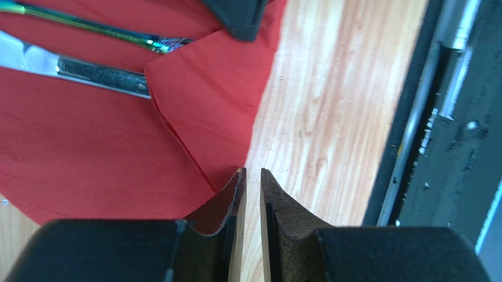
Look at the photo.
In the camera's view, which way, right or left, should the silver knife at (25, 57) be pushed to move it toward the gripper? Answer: right
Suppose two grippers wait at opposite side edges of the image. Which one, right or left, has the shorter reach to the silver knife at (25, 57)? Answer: left
